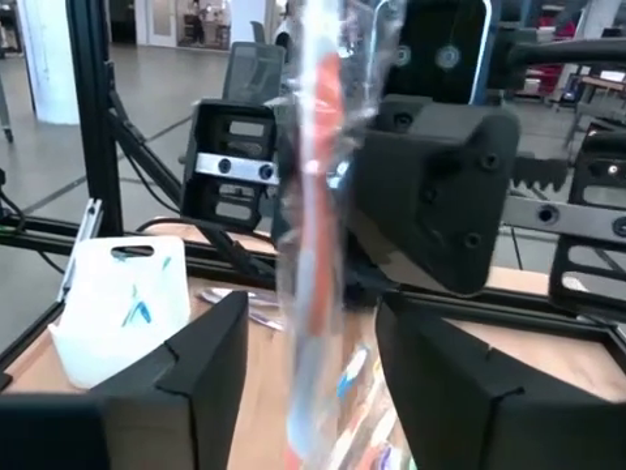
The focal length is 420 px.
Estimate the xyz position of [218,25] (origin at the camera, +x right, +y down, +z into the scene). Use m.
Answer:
(-1.228, -2.709, 5.376)

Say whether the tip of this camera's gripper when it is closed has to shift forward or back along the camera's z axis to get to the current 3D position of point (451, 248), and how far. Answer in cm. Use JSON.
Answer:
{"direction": "forward", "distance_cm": 2.9}

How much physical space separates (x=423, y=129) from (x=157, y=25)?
6202 millimetres

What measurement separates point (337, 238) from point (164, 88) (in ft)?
17.67

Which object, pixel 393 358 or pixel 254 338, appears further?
pixel 254 338

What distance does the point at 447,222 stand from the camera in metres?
0.14

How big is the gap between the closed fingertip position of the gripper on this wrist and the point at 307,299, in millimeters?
15

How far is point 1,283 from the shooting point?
181.0 centimetres

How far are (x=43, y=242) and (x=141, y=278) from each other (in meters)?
0.25

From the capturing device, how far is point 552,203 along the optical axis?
144 mm

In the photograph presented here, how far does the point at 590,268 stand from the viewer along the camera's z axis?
0.485 feet

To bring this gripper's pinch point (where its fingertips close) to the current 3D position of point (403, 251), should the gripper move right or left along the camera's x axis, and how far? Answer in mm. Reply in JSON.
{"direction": "right", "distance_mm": 25}

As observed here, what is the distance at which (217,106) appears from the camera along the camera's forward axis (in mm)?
187

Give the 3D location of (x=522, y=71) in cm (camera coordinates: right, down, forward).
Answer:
(7.8, -6.1, 16.6)

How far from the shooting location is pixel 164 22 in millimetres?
5326

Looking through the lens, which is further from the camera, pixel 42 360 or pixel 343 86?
pixel 42 360

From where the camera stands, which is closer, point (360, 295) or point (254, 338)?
point (254, 338)

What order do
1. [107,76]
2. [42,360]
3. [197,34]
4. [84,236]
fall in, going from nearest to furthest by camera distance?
[42,360]
[107,76]
[84,236]
[197,34]

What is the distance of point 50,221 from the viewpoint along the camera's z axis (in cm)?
69.1

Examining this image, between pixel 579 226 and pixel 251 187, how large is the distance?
12.4 centimetres

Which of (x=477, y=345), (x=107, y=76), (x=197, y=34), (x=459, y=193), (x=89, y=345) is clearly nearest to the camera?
(x=477, y=345)

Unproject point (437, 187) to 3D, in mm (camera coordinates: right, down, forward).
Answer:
(39, -15, 139)

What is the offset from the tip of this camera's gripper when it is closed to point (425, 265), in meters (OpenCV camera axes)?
(0.033, -0.010, 0.020)

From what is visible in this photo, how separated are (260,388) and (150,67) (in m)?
5.64

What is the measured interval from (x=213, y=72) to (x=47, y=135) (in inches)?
89.20

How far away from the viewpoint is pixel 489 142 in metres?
0.14

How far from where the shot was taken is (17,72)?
4.90 m
